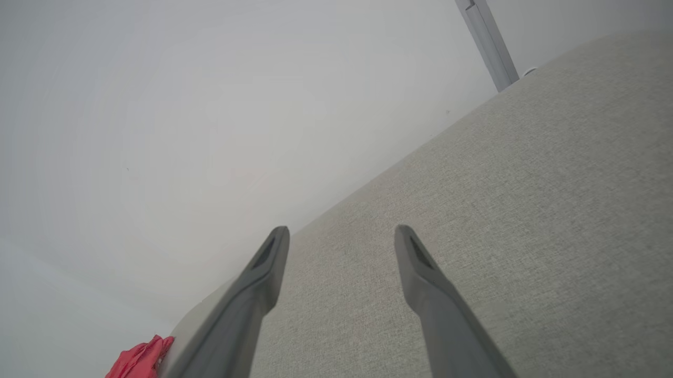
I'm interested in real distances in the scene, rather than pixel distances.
Pixel (x=62, y=60) lies at a distance from pixel (x=487, y=199) of about 810 millimetres.
The distance separating pixel (x=236, y=158) and pixel (x=150, y=80) is roughly 232 millimetres.
Pixel (x=487, y=199) appears at a camera distance of 251 millimetres.
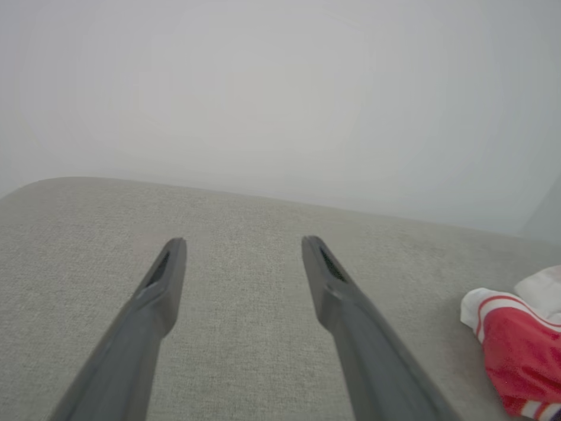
Pixel (x=228, y=187) lies at a distance from pixel (x=335, y=203) of about 233 millimetres.
The distance separating pixel (x=425, y=185) and pixel (x=417, y=122) is roughly 145 millimetres.
Pixel (x=335, y=203) appears at a camera distance of 643 millimetres.
